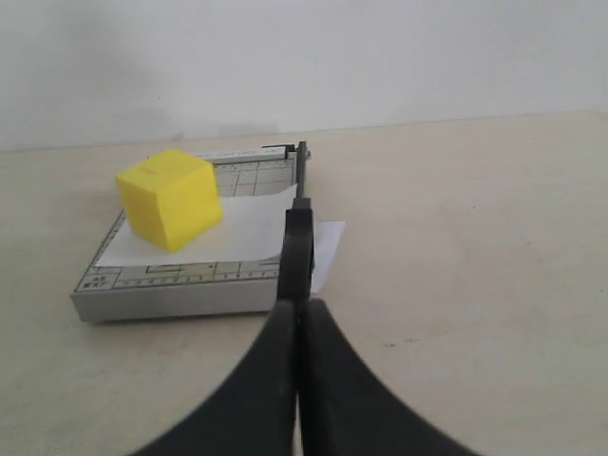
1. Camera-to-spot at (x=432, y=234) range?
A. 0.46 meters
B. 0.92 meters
A. 0.46 meters
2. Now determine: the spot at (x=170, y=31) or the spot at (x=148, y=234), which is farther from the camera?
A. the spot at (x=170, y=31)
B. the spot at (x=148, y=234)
A. the spot at (x=170, y=31)
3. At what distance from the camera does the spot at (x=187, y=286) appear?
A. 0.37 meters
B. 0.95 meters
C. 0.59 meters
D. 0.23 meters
A. 0.37 meters
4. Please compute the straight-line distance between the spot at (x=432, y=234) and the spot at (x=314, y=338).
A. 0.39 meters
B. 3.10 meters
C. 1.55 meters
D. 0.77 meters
A. 0.39 meters
